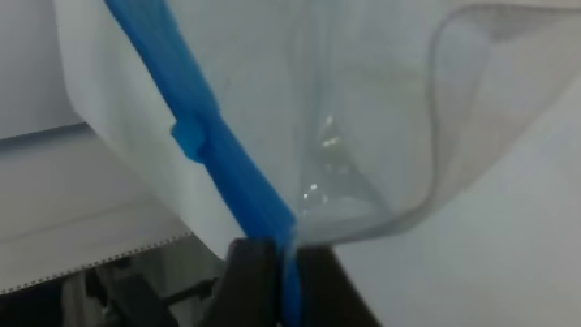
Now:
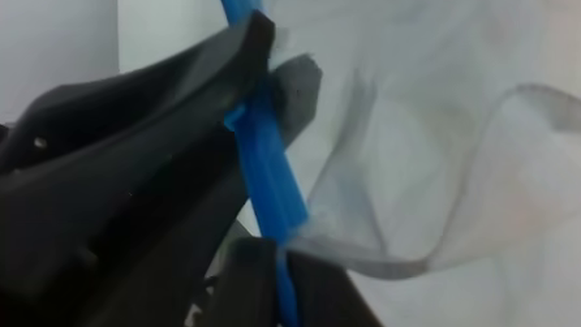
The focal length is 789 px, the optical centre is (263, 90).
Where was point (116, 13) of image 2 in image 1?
[56, 32]
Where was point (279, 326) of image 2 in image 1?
on the gripper
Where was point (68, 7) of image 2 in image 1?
[7, 30]
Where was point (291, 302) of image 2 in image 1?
on the gripper
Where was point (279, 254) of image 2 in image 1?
on the gripper
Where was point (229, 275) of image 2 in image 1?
on the gripper
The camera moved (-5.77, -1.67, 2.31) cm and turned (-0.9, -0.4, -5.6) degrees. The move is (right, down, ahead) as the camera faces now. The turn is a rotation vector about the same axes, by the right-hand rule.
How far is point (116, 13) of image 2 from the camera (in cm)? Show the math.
In image 1: (56, 32)
Lens distortion: small
Without the rotation = (56, 32) rotated by (0.9, 0.4, 5.6) degrees = (69, 0)
Disparity in x = 69 - 116 = -47 px
Pixels from centre = 69 - 263 = -194 px
Depth = (focal length * move right - pixels from centre * move ahead) / disparity = (789 * (-5.77) - (-194) * 2.31) / (-47) = (-4552.53 - (-448.14)) / (-47) = -4104.39 / (-47) = 87.3 cm
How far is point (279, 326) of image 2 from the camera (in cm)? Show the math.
In image 1: it moves with the camera, so can't triangulate
Estimated depth ≈ 10.1 cm
